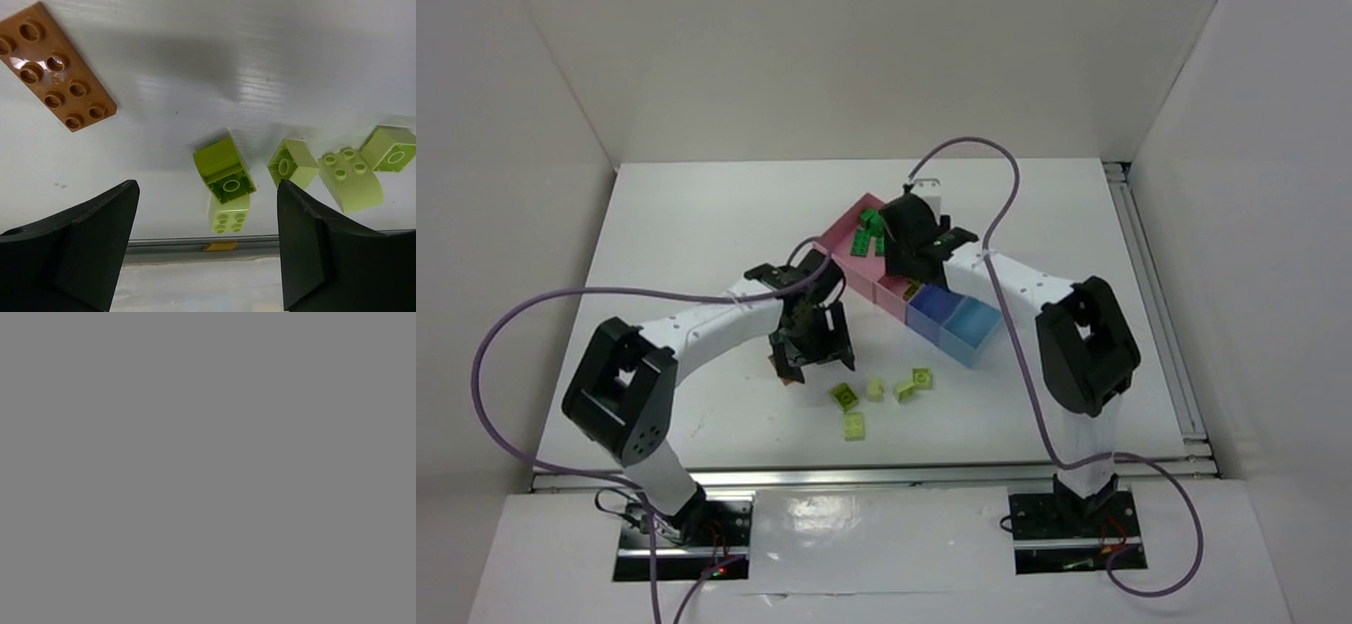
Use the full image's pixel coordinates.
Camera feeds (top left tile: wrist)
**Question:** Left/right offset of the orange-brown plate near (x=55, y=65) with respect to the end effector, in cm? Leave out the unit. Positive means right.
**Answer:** -7.2

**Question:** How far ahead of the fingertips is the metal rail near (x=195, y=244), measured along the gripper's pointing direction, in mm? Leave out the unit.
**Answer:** 30

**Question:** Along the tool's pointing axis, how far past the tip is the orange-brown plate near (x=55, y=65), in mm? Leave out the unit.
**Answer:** 36

